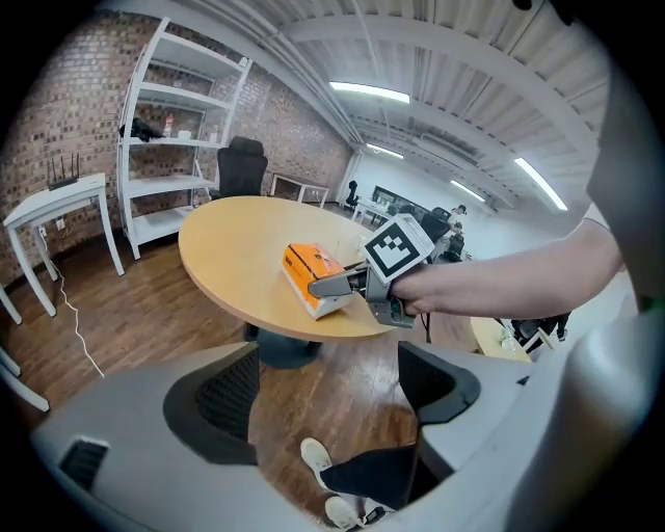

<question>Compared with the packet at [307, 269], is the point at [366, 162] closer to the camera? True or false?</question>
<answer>false</answer>
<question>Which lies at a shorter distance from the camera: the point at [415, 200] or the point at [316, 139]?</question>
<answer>Closer: the point at [316, 139]</answer>
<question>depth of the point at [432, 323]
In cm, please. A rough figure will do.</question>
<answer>That's 165 centimetres.</answer>
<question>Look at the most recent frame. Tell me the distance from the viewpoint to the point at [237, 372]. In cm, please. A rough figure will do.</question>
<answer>Around 7 centimetres.</answer>
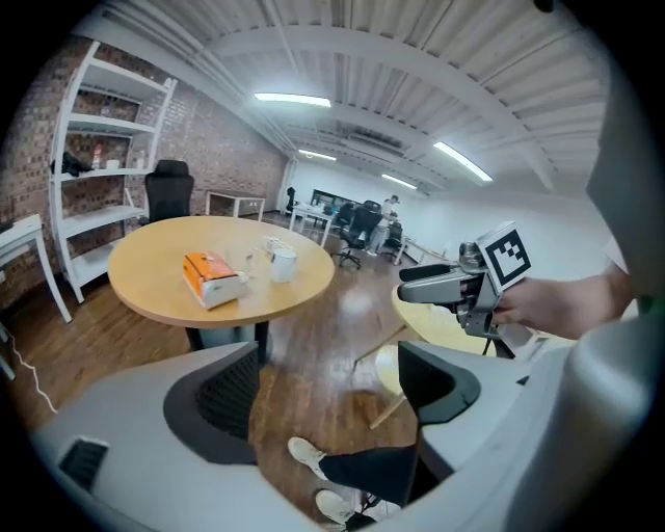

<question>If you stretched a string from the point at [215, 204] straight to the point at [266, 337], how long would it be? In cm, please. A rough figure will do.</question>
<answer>Roughly 340 centimetres in a straight line.</answer>
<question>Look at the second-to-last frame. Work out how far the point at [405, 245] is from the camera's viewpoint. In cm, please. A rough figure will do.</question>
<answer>The point at [405, 245] sits about 18 centimetres away.</answer>
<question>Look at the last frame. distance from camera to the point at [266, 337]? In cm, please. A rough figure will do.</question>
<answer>That's 80 centimetres.</answer>
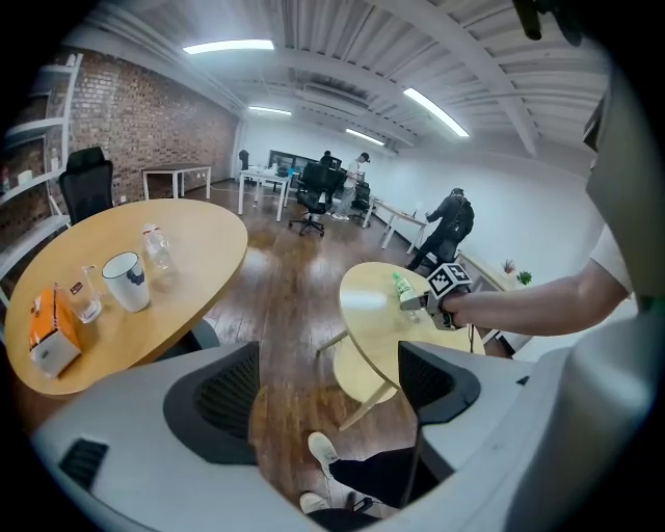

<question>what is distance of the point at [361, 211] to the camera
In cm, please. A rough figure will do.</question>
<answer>The camera is 477 centimetres from the point at [361, 211].</answer>
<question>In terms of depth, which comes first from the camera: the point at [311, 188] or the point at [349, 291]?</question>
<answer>It looks like the point at [349, 291] is nearer.</answer>
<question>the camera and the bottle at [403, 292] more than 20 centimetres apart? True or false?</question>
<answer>true</answer>
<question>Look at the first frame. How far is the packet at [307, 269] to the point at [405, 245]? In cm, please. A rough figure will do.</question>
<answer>Close to 18 centimetres.</answer>
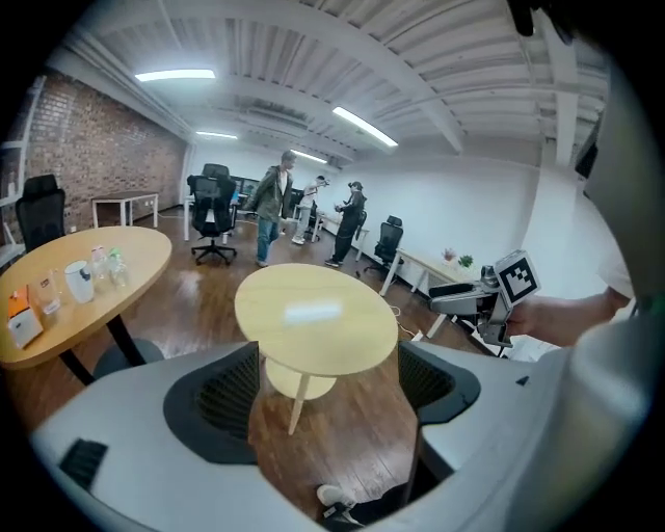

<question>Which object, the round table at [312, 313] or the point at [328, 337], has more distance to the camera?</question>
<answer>The round table at [312, 313] is more distant.</answer>
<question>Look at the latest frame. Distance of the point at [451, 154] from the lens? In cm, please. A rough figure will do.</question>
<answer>Approximately 203 centimetres.</answer>
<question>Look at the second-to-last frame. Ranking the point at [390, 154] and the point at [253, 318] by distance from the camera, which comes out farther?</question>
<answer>The point at [390, 154] is further away.</answer>
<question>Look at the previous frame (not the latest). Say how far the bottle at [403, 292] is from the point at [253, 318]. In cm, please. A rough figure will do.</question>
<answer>Roughly 103 centimetres in a straight line.</answer>
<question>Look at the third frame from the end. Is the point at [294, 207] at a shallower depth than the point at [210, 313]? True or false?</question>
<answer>false</answer>
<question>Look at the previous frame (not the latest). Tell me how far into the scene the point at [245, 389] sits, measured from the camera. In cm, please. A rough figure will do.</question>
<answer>Roughly 8 centimetres from the viewpoint.</answer>
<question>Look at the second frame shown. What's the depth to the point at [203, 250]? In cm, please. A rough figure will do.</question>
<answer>The depth is 51 centimetres.</answer>
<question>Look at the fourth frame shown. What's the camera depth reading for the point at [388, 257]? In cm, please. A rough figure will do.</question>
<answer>Maybe 288 centimetres.</answer>
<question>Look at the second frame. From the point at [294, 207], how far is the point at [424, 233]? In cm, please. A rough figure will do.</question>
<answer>Straight line: 433 centimetres.</answer>
